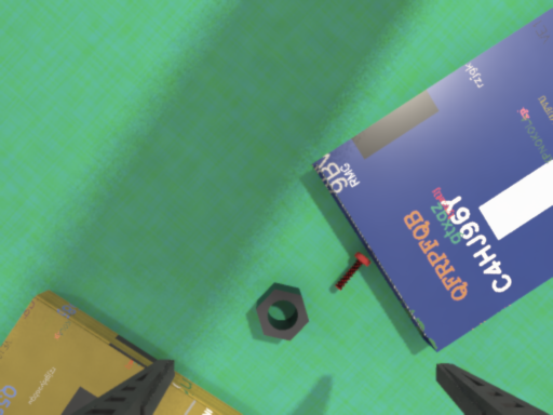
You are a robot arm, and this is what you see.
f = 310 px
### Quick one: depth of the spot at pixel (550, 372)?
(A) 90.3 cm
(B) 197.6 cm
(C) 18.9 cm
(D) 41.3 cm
(C)

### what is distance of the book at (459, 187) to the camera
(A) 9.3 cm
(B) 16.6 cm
(B)

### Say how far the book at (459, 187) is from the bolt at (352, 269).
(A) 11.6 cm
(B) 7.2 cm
(B)

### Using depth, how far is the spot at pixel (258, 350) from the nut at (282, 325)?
2.4 cm

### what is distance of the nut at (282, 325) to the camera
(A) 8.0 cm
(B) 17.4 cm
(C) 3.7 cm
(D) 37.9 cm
(B)

